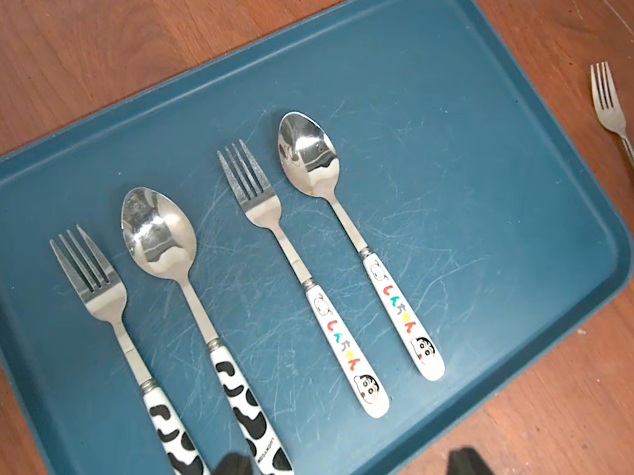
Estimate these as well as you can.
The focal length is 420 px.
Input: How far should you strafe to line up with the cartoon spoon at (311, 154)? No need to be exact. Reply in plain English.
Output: Probably 1 inch left.
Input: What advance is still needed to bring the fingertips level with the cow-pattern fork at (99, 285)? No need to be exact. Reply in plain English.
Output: It's 6 inches.
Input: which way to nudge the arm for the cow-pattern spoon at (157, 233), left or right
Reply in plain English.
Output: Hmm, left.
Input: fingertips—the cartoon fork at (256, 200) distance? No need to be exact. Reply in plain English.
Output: The fingertips are 8 inches from the cartoon fork at (256, 200).
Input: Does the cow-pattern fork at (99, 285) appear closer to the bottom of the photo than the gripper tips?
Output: Nope.
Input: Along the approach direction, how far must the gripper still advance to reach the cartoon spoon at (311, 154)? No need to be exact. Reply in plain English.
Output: About 8 inches, forward only.
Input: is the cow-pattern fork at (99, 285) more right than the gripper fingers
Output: Nope.
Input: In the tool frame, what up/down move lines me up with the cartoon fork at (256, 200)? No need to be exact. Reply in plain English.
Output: The up/down offset of the cartoon fork at (256, 200) from the tool axis, in gripper coordinates, is 1 inch down.
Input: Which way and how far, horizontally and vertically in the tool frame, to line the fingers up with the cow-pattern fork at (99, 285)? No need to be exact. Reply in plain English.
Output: In gripper coordinates, pointing the fingers straight at the cow-pattern fork at (99, 285) calls for a shift of 6 inches left and 2 inches down.
